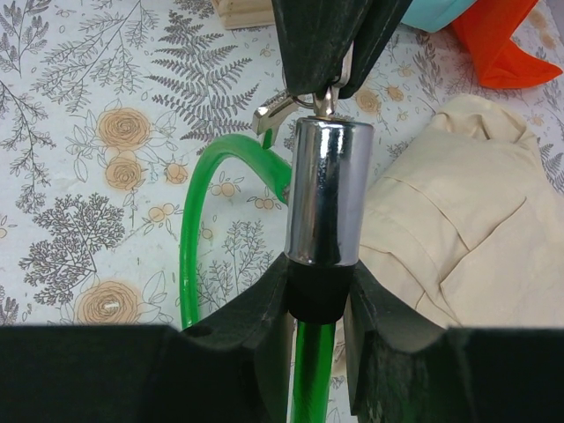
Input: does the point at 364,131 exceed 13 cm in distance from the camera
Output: no
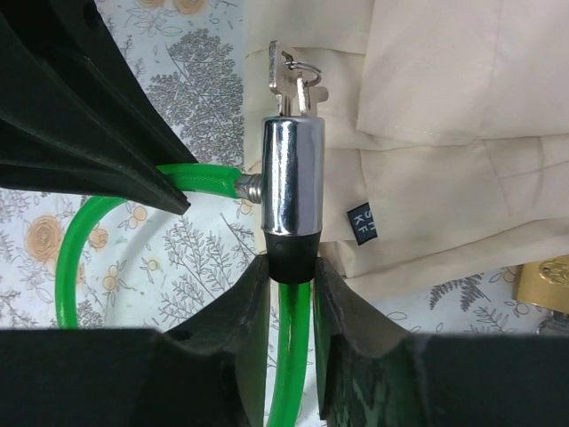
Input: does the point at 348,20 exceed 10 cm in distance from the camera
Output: yes
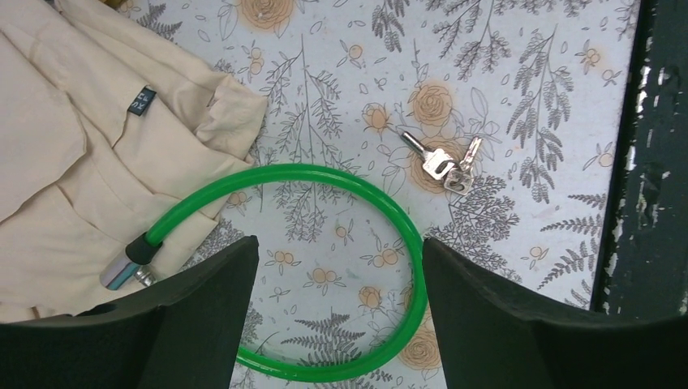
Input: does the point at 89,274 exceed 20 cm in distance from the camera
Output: yes
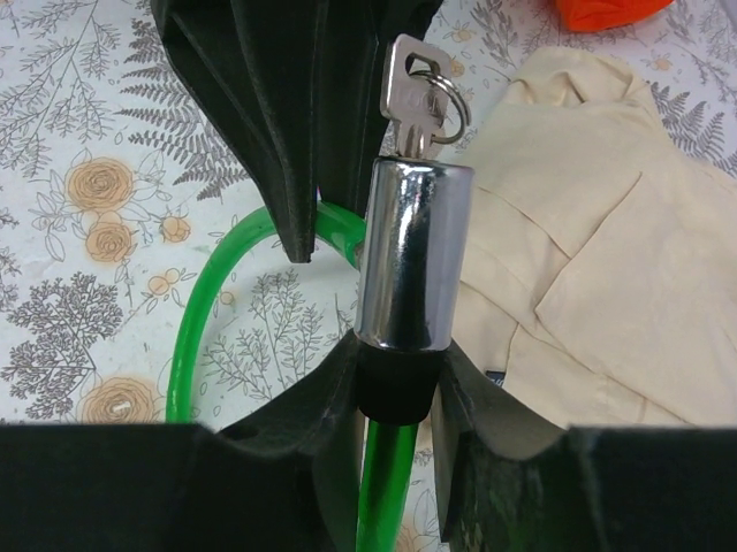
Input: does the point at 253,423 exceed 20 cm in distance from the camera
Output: no
